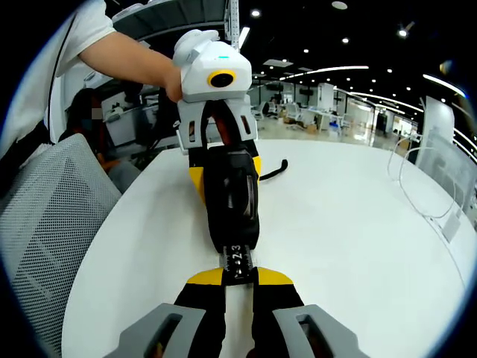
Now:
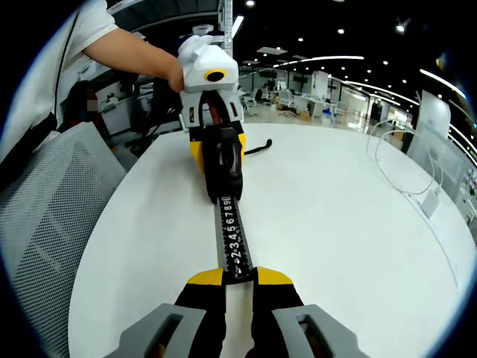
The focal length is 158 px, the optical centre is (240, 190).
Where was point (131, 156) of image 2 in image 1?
[135, 170]
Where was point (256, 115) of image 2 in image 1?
[263, 129]
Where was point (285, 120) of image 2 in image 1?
[293, 134]
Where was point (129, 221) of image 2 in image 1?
[118, 259]
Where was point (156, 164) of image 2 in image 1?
[154, 186]
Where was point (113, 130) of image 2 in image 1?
[118, 142]
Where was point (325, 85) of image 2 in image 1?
[331, 97]
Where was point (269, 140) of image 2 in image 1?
[284, 161]
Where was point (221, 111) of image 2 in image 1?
[230, 127]
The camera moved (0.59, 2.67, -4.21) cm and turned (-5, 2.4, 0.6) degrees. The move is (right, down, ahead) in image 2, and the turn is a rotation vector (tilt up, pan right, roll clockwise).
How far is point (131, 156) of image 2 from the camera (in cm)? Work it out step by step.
In image 1: (135, 170)
Lens distortion: too large to triangulate
Depth: about 76.2 cm
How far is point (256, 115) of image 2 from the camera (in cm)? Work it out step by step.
In image 1: (263, 129)
Lens distortion: too large to triangulate
Depth: about 372.4 cm
